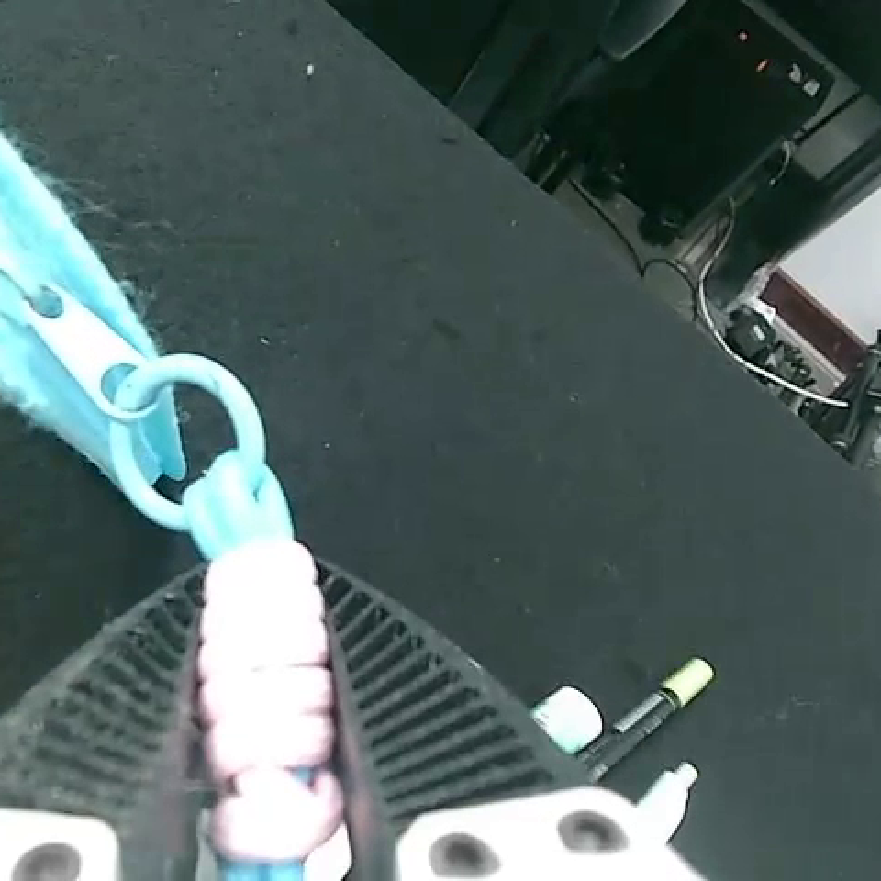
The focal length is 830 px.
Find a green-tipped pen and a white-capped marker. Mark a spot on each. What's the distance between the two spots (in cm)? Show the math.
Green-tipped pen: at (656, 705), depth ≈ 33.5 cm
White-capped marker: at (564, 718), depth ≈ 31.0 cm
Gap in the image plane ≈ 4.4 cm
Depth gap = 33.5 - 31.0 = 2.5 cm
Total distance = sqrt(gap in the image plane^2 + depth gap^2) = sqrt(4.4^2 + 2.5^2) = 5.1 cm
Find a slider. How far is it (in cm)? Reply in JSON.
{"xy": [78, 338], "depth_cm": 16.0}
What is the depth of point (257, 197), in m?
0.382
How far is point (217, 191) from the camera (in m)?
0.377
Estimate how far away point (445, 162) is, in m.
0.432
